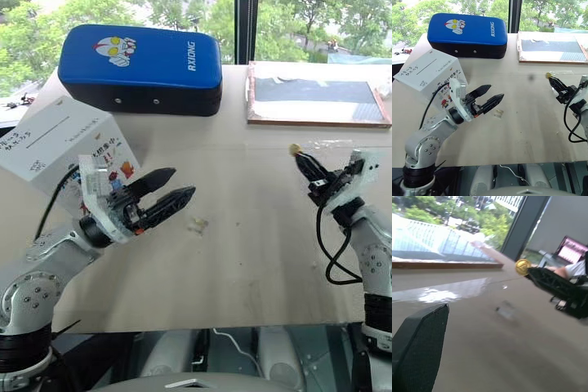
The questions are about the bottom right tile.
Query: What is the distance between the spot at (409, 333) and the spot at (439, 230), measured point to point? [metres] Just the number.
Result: 0.698
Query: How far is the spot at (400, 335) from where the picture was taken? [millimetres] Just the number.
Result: 68
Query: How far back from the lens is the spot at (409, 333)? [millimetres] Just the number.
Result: 68
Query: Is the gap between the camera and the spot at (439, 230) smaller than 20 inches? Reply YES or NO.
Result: NO
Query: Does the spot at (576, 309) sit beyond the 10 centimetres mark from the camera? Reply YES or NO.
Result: YES
